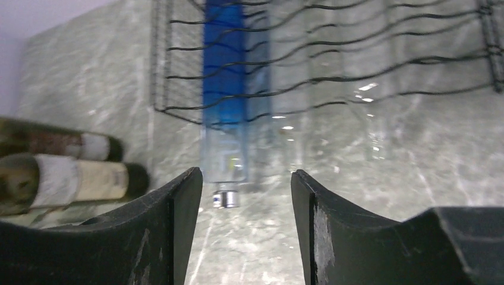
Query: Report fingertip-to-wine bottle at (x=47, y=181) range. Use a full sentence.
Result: The gap between the jaw tips and the wine bottle at (x=47, y=181) is about 12.3 in.
